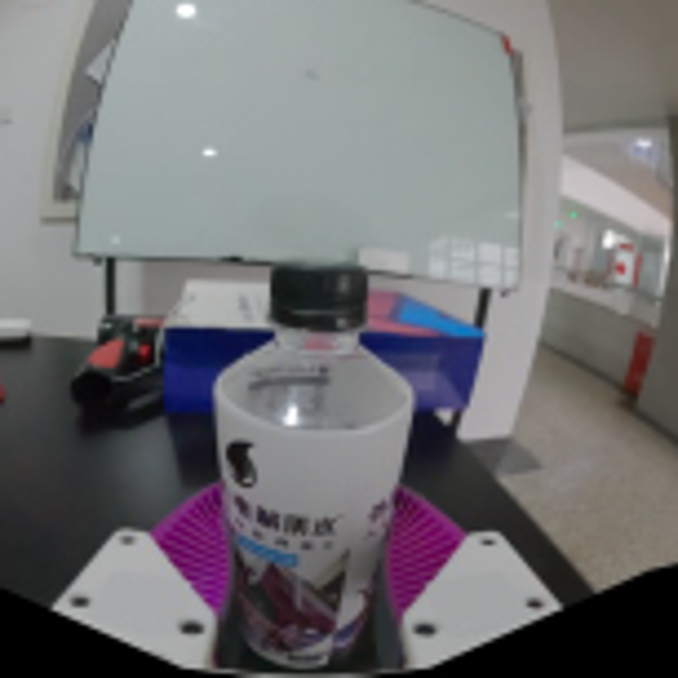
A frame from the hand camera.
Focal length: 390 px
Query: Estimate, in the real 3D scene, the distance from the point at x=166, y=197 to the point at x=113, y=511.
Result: 0.77 meters
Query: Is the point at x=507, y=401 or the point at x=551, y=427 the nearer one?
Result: The point at x=507, y=401
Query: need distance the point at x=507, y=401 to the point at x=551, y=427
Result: 0.76 meters
